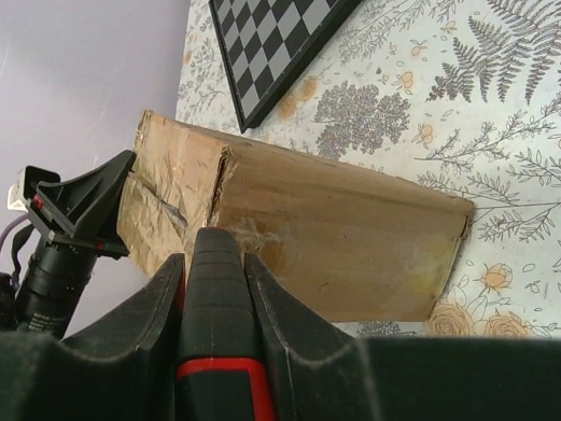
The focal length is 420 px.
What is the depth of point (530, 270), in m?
0.28
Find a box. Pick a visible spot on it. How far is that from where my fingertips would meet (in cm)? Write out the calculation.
Where the fingertips would meet: at (216, 264), depth: about 14.9 cm
Box: at (362, 242), depth: about 27.6 cm
Forward = object depth - fingertip depth = 27.6 - 14.9 = 12.7 cm
Right of the fingertips: about 9.4 cm
Down from the fingertips: about 0.2 cm
Straight-line distance = sqrt(forward^2 + right^2 + down^2) = sqrt(12.7^2 + 9.4^2 + 0.2^2) = 15.8 cm
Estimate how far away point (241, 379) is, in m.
0.08
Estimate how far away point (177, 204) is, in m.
0.26
